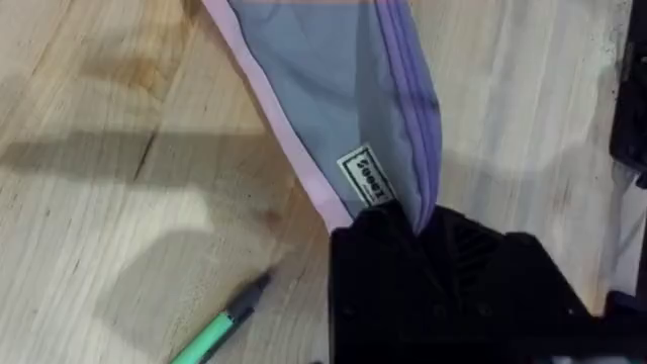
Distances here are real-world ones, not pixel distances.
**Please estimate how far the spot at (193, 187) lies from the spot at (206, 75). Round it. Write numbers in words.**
Seven centimetres

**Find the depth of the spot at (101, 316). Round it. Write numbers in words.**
Twenty centimetres

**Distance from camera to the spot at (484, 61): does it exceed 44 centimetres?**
No

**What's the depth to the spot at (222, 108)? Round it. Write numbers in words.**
Twenty-three centimetres

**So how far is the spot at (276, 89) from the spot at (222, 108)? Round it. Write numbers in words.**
Five centimetres

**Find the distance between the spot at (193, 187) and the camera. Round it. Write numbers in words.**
Twenty-two centimetres

